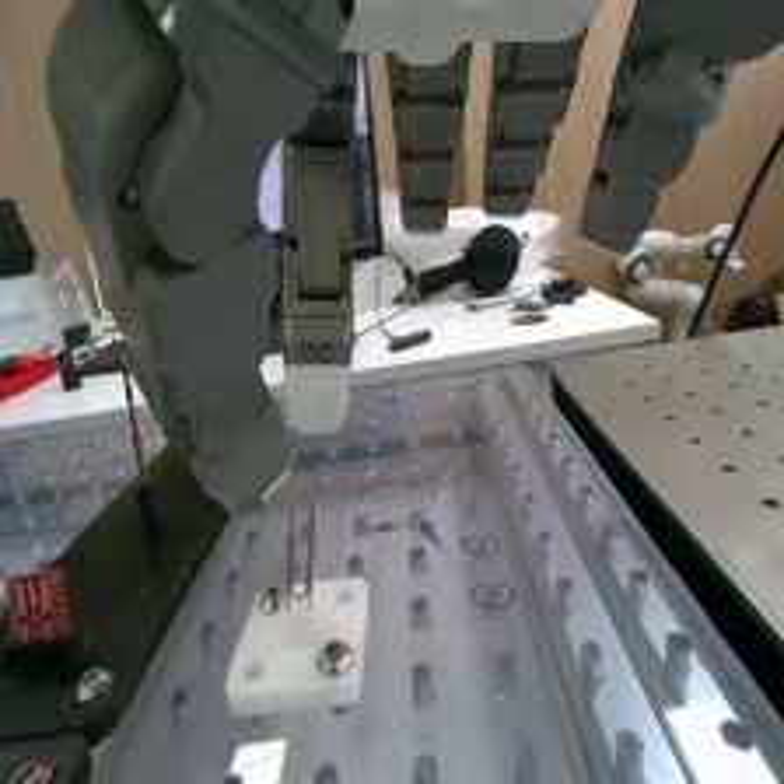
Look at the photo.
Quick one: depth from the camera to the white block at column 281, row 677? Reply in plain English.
Relative to the camera, the white block at column 281, row 677 sits at a depth of 14 cm.
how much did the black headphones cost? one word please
unknown
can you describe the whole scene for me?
a dark grey robot hand reaches in from the top over a clear plastic surface dotted with pegs or holes, where a small white block with screws sits. behind it there's a white table with black headphones and some cables, and a metal surface with holes is off to the right. the background has light wood-look panels and some white robot-like parts.
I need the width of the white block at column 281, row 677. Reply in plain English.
The real-world width of the white block at column 281, row 677 is close to 4 cm.
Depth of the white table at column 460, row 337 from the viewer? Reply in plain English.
In camera coordinates, the white table at column 460, row 337 has a depth of 71 cm.
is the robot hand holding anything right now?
no, it doesn't look like the hand is holding anything.
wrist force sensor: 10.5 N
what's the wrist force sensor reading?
the wrist force sensor reads 10.5 N.
